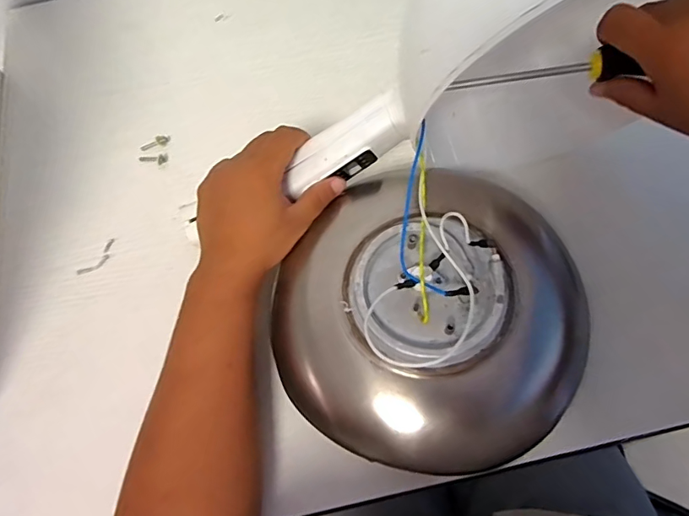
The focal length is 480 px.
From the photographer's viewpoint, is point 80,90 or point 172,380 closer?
point 172,380

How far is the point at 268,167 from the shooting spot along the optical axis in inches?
13.70

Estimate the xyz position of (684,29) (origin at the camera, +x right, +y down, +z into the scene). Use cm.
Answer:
(18.4, -12.4, 26.1)

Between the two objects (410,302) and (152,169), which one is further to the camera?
(152,169)

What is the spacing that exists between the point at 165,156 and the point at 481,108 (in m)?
0.308

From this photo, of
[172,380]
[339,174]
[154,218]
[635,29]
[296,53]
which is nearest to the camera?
[635,29]

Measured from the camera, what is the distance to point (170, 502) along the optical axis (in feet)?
0.941

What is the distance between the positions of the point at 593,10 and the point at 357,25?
8.61 inches

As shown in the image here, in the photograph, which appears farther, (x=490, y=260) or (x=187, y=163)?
(x=187, y=163)

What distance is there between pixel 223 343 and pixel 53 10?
0.486m

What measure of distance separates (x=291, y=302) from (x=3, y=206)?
32.0 centimetres

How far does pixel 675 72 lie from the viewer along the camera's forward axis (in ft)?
0.889

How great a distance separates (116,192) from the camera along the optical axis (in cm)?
46.6

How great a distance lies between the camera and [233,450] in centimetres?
30.9

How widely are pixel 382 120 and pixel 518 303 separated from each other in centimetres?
16.0

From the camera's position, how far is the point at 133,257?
43.6cm

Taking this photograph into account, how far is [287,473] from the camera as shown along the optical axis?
1.161ft

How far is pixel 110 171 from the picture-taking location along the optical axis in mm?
475

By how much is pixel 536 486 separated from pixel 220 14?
0.629 metres

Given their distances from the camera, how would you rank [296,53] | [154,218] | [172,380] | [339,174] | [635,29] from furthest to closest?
[296,53]
[154,218]
[339,174]
[172,380]
[635,29]

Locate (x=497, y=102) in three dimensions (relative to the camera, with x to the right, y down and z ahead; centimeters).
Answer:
(14.2, -14.4, 44.7)

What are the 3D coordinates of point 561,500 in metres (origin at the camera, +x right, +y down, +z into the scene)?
(0.229, 0.256, 0.508)

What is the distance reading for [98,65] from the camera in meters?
0.530
